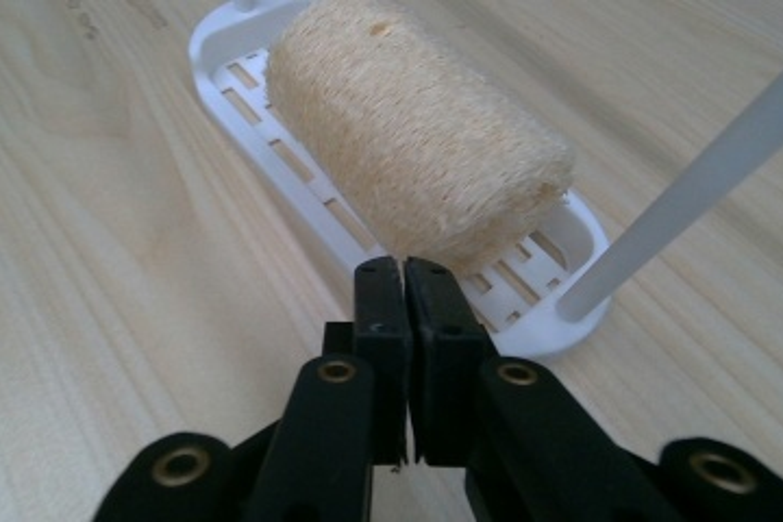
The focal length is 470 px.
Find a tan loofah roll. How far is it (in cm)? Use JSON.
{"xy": [446, 166], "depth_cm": 10.9}
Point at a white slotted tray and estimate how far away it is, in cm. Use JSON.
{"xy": [514, 292], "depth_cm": 14.0}
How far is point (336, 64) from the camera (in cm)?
12.2
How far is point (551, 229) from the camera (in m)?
0.149
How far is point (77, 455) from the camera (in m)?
0.114
